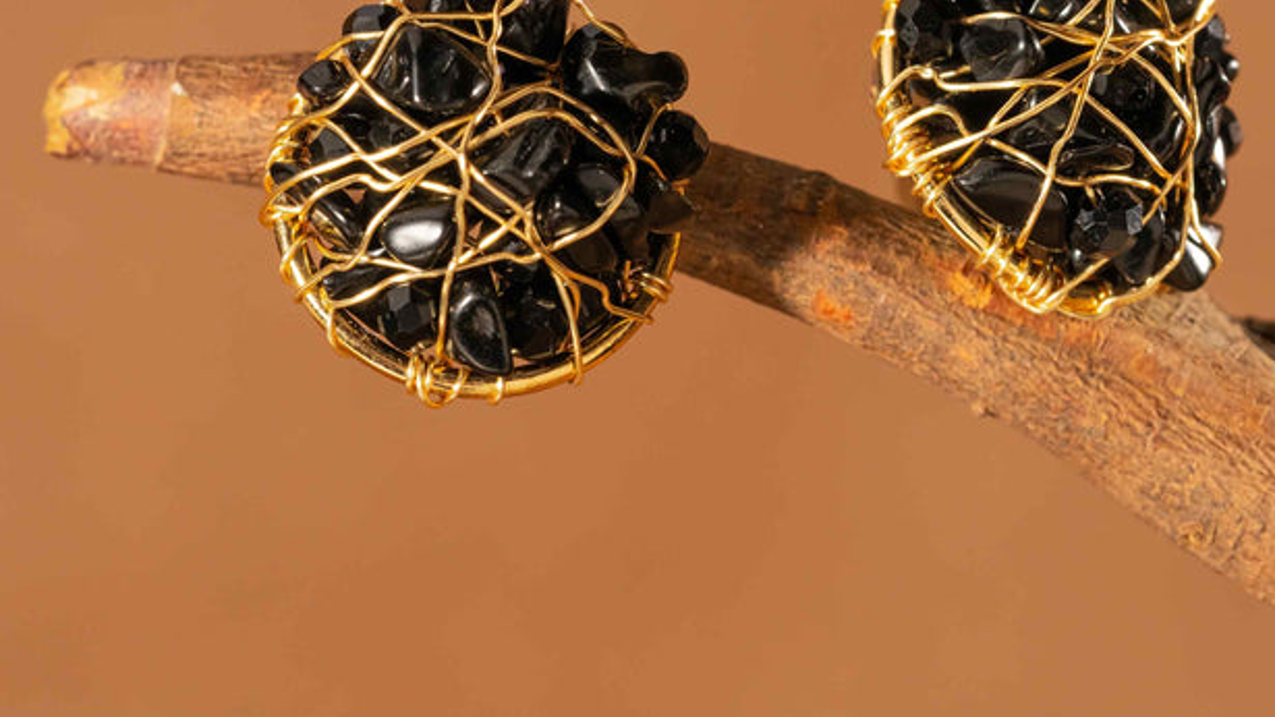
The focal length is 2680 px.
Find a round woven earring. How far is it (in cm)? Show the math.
Pixel: (482, 183)
Edge pixels: (357, 357), (598, 21)
Size in the image = sqrt((598 - 357)^2 + (357 - 21)^2) = 413 px
Physical size: about 2.3 cm
Distance = focal length * physical size / size in the image = 2680 * 2.3 / 413 = 14.9 cm
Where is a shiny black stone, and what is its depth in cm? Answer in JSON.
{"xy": [620, 75], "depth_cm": 15.3}
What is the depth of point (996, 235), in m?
0.16
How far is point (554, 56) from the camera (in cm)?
15.5
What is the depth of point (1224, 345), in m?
0.17
